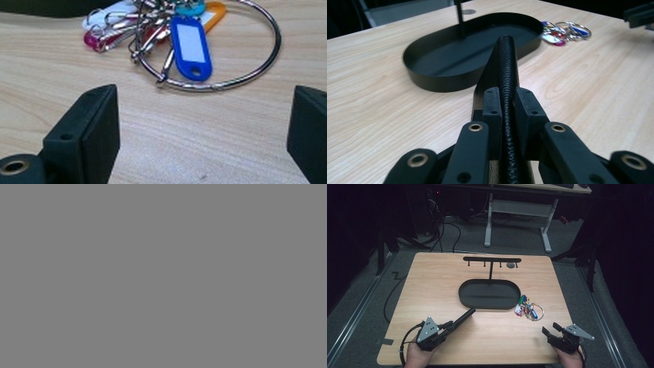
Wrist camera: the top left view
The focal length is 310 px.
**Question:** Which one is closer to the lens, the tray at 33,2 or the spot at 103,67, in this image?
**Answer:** The spot at 103,67

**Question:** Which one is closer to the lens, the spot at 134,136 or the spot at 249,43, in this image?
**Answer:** The spot at 134,136

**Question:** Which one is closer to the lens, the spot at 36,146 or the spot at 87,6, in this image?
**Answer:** The spot at 36,146

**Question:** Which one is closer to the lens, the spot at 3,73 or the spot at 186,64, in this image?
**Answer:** The spot at 186,64

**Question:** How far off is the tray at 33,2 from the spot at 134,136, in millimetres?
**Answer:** 157 mm

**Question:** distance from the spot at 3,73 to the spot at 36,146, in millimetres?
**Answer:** 76 mm

